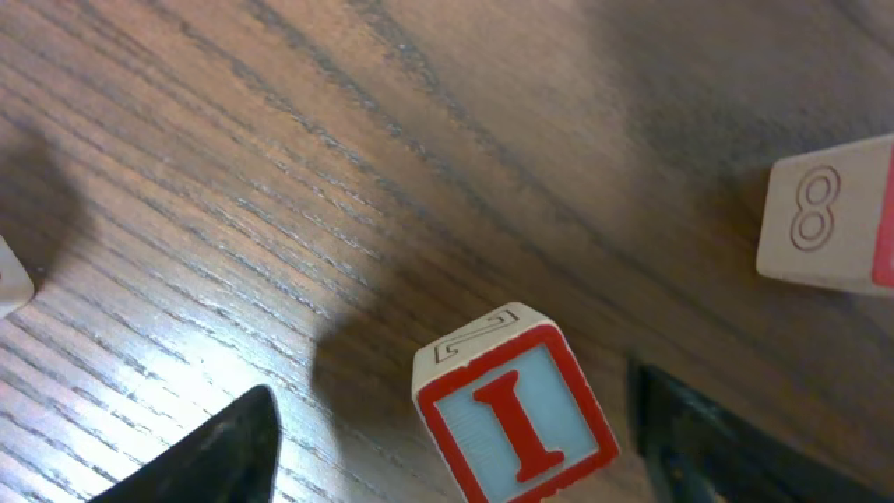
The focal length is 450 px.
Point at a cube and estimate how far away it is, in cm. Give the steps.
Location: (507, 405)
Edge pixels: (438, 446), (581, 372)
Apparent size = sqrt((581 - 438)**2 + (446 - 372)**2) = 161 px
Physical size ~ 2.9 cm
Distance = focal length * physical size / apparent size = 450 * 2.9 / 161 = 8.1 cm
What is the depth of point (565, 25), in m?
0.111
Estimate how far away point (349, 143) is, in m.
0.109
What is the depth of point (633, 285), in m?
0.113
